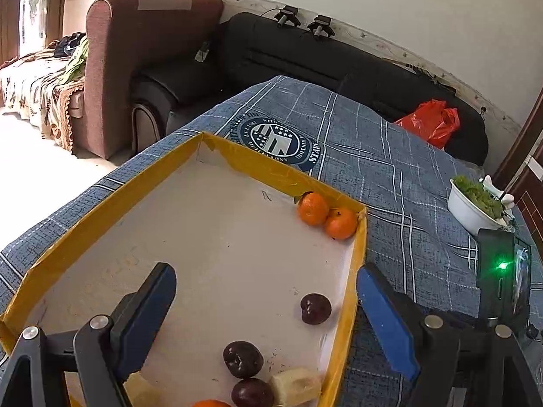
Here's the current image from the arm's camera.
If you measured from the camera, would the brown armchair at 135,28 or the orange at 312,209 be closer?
orange

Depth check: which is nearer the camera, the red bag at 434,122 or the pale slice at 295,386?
pale slice

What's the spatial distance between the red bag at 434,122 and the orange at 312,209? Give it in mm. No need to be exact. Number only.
1048

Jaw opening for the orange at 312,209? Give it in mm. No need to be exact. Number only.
37

